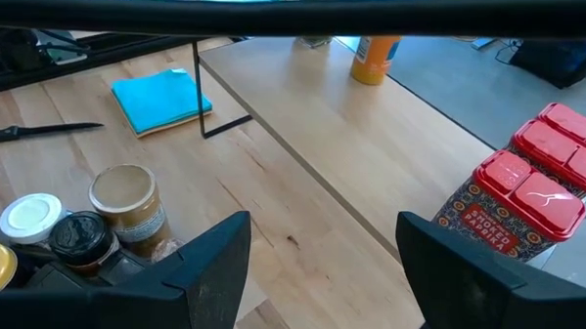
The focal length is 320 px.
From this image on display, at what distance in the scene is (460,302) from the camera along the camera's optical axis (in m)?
0.071

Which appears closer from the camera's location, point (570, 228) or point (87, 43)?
point (570, 228)

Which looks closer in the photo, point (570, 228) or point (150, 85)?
point (570, 228)

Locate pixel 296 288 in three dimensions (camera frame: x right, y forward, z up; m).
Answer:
(0.005, 0.373, -0.148)

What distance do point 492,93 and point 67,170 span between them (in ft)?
8.547

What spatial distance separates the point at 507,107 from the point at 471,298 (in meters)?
2.602

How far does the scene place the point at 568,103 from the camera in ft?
7.628

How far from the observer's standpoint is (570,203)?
0.696ft

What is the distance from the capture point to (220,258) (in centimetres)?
7.4

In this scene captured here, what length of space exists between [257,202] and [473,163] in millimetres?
272

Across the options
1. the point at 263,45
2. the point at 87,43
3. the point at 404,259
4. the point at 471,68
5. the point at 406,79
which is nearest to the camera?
the point at 404,259

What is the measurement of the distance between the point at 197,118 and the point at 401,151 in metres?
0.347

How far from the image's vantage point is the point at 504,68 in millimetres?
2549

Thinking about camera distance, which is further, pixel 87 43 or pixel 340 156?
pixel 87 43

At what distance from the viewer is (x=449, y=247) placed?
76 millimetres

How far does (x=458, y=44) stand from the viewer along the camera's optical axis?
2.708 metres

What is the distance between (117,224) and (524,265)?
12.45 inches

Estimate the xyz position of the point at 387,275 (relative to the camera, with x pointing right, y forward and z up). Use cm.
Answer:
(12.1, 40.0, -14.3)

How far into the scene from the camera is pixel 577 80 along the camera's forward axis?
242.5 centimetres

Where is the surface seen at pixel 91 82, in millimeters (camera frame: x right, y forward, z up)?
(-354, 556, 144)

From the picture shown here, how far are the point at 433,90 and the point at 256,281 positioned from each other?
218.7 centimetres

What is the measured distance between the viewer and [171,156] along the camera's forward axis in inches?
18.75

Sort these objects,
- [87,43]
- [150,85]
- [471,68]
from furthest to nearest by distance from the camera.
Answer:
[471,68] → [87,43] → [150,85]
